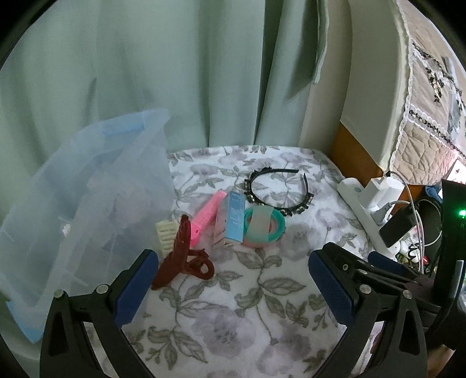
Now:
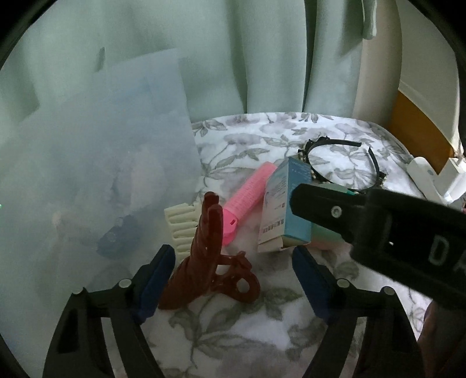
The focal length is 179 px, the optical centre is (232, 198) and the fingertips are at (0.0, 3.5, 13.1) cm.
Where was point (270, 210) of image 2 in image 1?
[219, 224]
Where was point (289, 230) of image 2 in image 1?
[229, 234]
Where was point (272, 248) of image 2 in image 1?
[220, 246]
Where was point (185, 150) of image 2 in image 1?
[164, 184]
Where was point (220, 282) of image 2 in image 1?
[190, 267]
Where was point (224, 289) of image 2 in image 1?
[193, 272]
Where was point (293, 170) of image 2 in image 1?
[232, 199]
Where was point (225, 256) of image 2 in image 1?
[193, 250]
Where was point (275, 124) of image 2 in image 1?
[230, 155]
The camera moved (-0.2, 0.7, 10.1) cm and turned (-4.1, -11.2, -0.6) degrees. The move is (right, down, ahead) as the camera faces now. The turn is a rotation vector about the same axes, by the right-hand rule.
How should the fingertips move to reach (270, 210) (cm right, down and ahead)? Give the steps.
In image 1: (219, 224)
Lens distortion: too large to triangulate
Depth ≈ 14.7 cm
Right of the camera = (x - centre x) × depth / focal length = (270 - 232) × 14.7 / 179 = 3.1 cm
Down from the camera = (y - centre y) × depth / focal length = (210 - 198) × 14.7 / 179 = 1.0 cm
From the fingertips = (right, down, depth) - fingertips = (3.1, 1.0, 14.7) - (0.0, 3.5, 13.1) = (3.1, -2.5, 1.6) cm
Is that point where the fingertips would close? no
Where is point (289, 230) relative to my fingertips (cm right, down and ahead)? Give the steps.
In image 1: (229, 234)
Lens distortion: too large to triangulate
Depth ≈ 11.7 cm
Right of the camera ≈ 3.9 cm
Down from the camera ≈ 2.2 cm
From the fingertips = (right, down, depth) - fingertips = (3.9, 2.2, 11.7) - (0.0, 3.5, 13.1) = (3.9, -1.3, -1.4) cm
Is that point where the fingertips would close? maybe
